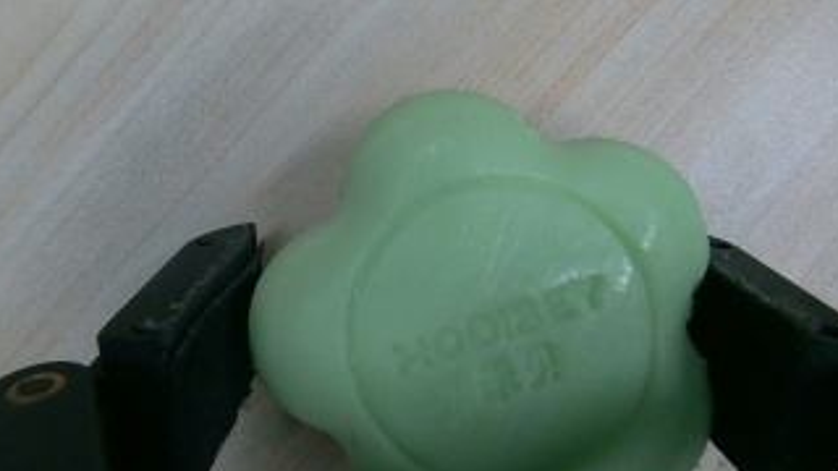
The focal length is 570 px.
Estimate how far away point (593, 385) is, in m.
0.07
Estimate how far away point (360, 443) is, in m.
0.07
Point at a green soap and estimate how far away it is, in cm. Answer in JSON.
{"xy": [470, 315], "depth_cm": 6.3}
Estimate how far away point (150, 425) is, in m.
0.07
